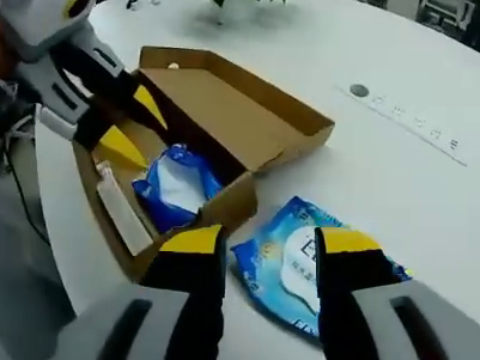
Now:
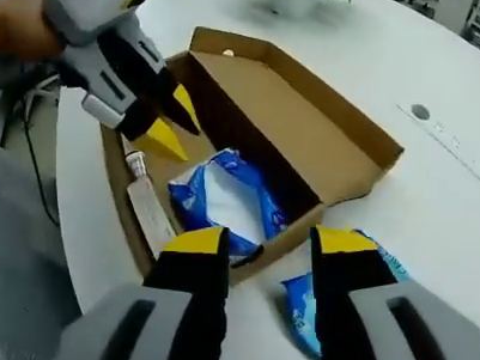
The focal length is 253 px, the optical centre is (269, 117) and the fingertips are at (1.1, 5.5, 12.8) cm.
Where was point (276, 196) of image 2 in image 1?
[218, 176]
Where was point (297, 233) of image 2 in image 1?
[229, 198]
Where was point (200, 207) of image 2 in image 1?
[155, 193]
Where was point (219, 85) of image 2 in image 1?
[164, 93]
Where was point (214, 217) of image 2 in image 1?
[168, 200]
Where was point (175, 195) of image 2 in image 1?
[137, 189]
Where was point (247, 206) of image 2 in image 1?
[194, 187]
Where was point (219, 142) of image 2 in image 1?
[170, 140]
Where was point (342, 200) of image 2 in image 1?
[267, 166]
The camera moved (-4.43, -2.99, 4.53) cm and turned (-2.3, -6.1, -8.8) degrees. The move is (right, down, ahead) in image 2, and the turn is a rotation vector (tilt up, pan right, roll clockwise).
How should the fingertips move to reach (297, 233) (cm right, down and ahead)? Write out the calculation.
Same point in image 1: (229, 198)
Lens distortion: too large to triangulate
Depth by eye ≈ 19.6 cm
Right of the camera ≈ 2.4 cm
Down from the camera ≈ 9.8 cm
Offset = (right, down, depth) − fingertips = (2.4, 9.8, 19.6) − (1.1, 5.5, 12.8) = (1.3, 4.3, 6.8) cm
Between the fingers? no
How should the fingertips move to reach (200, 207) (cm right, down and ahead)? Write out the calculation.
Same point in image 1: (155, 193)
Lens distortion: large, but it mostly cancels out here
With the camera's turn undone = (155, 193) rotated by (2.3, 6.1, 8.8) degrees = (178, 164)
Disparity in y = 164 − 207 = -43 px
Pixels from centre = 164 − 117 = 47 px
Depth = (focal length × move down − pixels from centre × move ahead) / disparity = (253 × (-2.99) − 47 × 4.53) / (-43) = (-756.47 − 212.91) / (-43) = -969.38 / (-43) = 22.5 cm
Right of the camera ≈ -6.6 cm
Down from the camera ≈ 8.6 cm
Offset = (right, down, depth) − fingertips = (-6.6, 8.6, 22.5) − (1.1, 5.5, 12.8) = (-7.7, 3.1, 9.7) cm
Between the fingers? no
